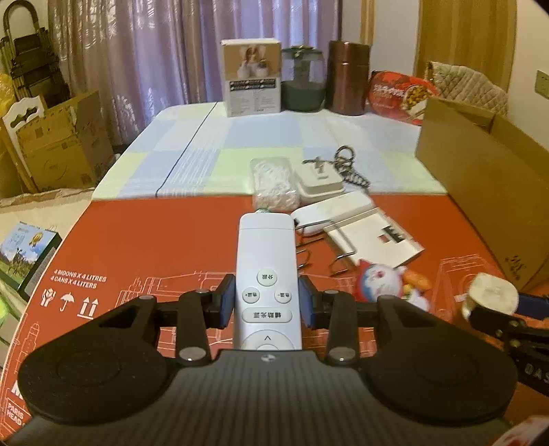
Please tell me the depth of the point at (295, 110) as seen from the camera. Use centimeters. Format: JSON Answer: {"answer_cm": 59.3}
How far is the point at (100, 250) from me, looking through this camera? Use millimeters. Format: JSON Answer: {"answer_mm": 270}
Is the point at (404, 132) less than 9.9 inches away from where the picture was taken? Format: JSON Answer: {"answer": false}
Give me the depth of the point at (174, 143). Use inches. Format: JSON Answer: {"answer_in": 18.6}
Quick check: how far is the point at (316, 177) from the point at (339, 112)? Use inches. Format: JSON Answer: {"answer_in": 14.2}
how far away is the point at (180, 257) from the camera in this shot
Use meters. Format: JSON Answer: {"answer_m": 0.266}
